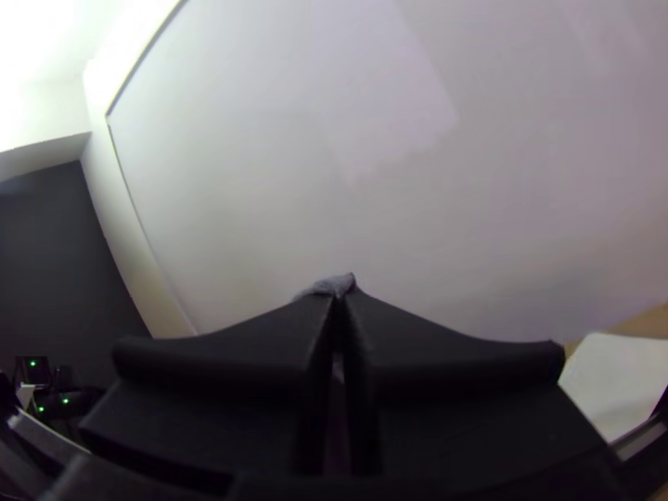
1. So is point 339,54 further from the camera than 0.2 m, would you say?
Yes.
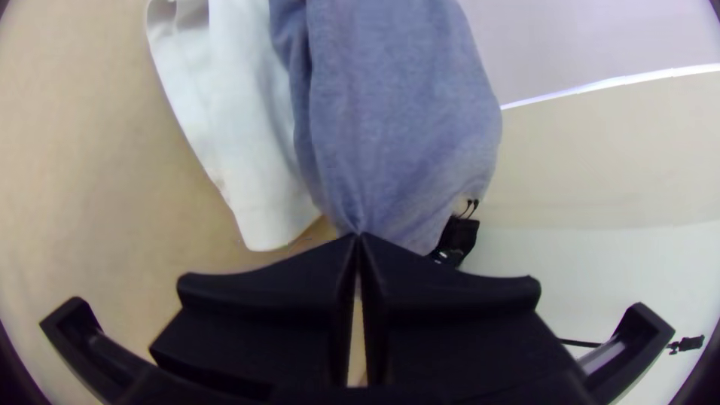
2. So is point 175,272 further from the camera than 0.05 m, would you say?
Yes.
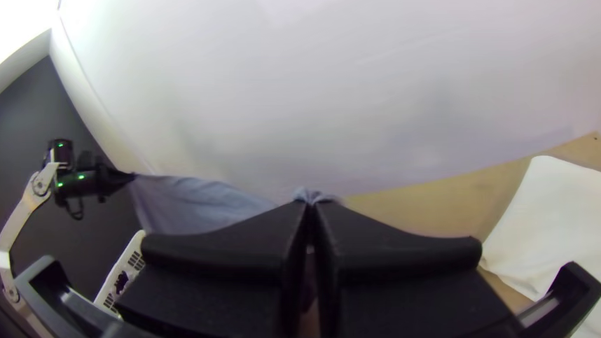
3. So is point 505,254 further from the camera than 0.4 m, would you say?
No.
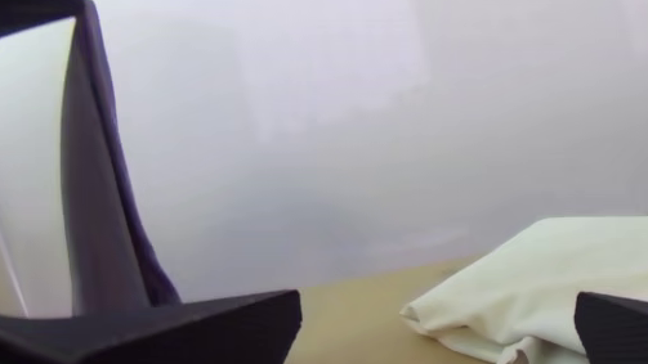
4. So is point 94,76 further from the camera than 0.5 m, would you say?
No.
